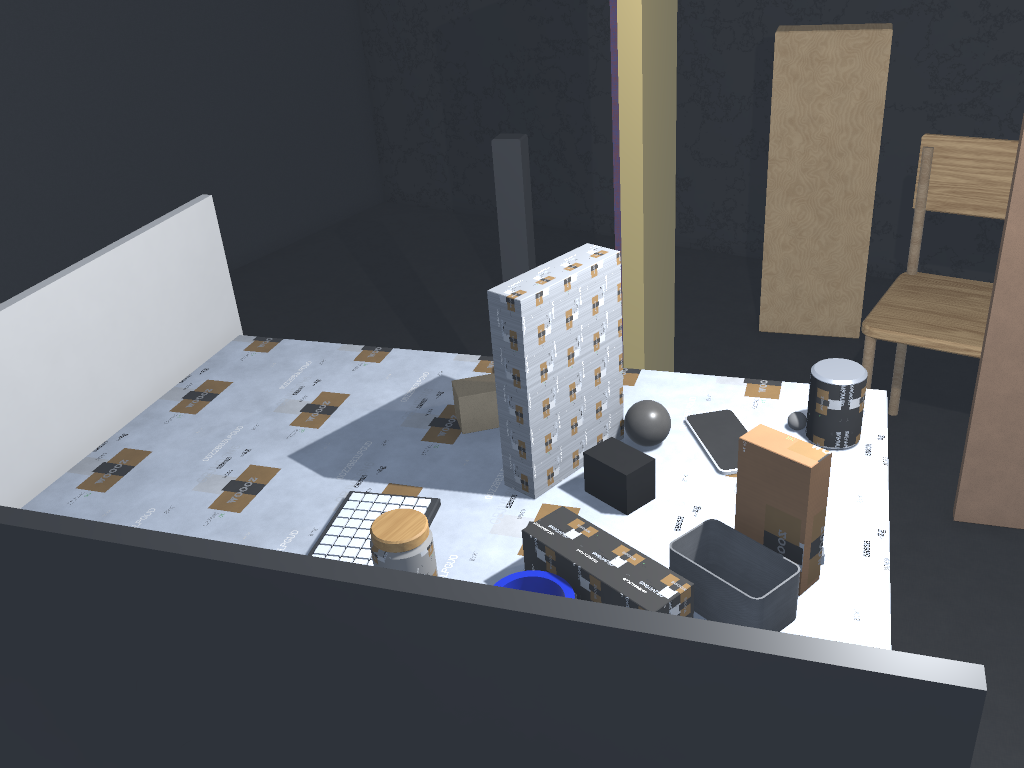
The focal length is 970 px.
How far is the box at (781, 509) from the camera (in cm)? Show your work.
Real size ≈ 9.8 cm
Endpoints: (736, 505), (825, 514)
Size in pixels = √((825 − 736)² + (514 − 505)²) = 89 px
Depth = focal length × real size ÷ size in pixels = 970 × 9.8 ÷ 89 = 106.8 cm
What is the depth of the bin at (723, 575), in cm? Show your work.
Real size ≈ 15.4 cm
Endpoints: (669, 545), (795, 616)
Size in pixels = √((795 − 669)² + (616 − 545)²) = 145 px
Depth = focal length × real size ÷ size in pixels = 970 × 15.4 ÷ 145 = 103.0 cm
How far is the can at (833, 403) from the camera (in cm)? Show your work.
Real size ≈ 7.1 cm
Endpoints: (808, 400), (863, 407)
Size in pixels = √((863 − 808)² + (407 − 400)²) = 55 px
Depth = focal length × real size ÷ size in pixels = 970 × 7.1 ÷ 55 = 125.2 cm
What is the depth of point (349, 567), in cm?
67.4
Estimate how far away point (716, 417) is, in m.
1.434
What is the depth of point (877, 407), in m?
1.443
